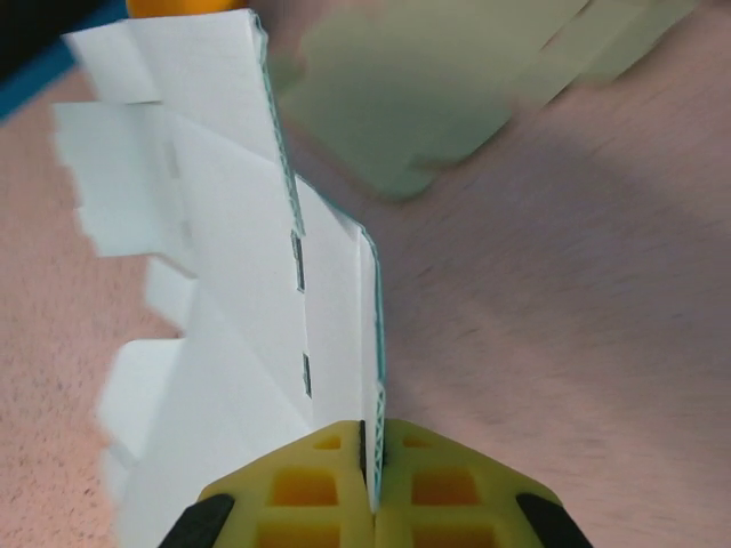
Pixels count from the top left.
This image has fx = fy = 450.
the paper box located at (217, 284) range from camera (cm): 25
pixel (354, 161)/pixel (105, 53) farther from lens: pixel (354, 161)
the paper box located at (217, 284) → pixel (263, 290) length (cm): 8
measured depth of pixel (505, 200) (cm): 34
pixel (354, 161) to pixel (448, 403) dist (cm): 21
deeper of pixel (130, 517) and pixel (263, 290): pixel (130, 517)
